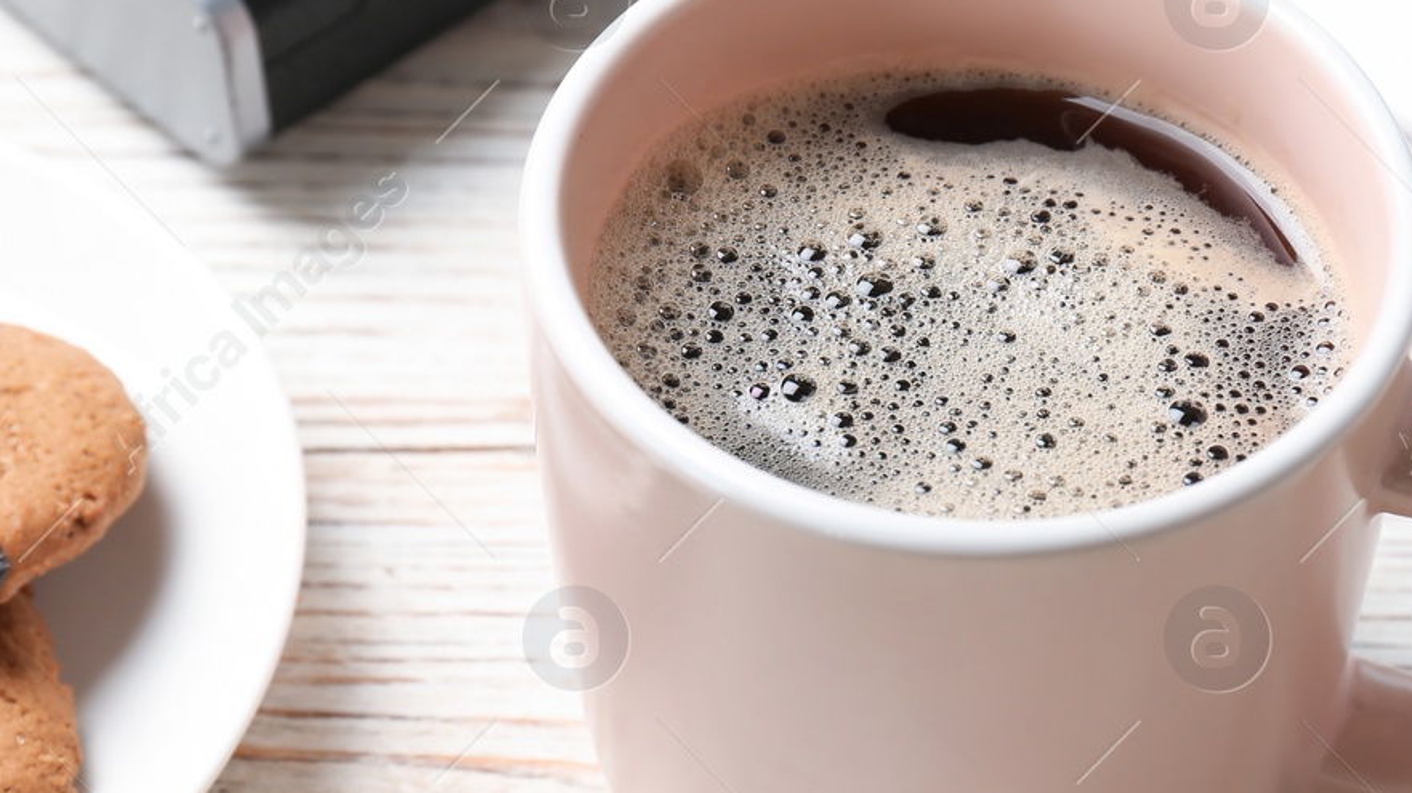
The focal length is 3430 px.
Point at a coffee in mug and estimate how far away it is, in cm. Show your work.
Pixel: (968, 293)
Edge pixels: (598, 263), (1342, 324)
Size in pixels = sqrt((1342 - 598)^2 + (324 - 263)^2) = 746 px
True size: about 7.5 cm
Depth = focal length * true size / size in pixels = 3430 * 7.5 / 746 = 34.5 cm
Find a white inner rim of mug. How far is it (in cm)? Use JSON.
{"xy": [914, 527], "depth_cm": 29.5}
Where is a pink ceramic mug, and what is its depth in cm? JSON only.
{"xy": [1109, 635], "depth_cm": 30.5}
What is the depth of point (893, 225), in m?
0.352
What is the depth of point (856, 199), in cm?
35.5
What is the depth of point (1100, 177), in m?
0.360
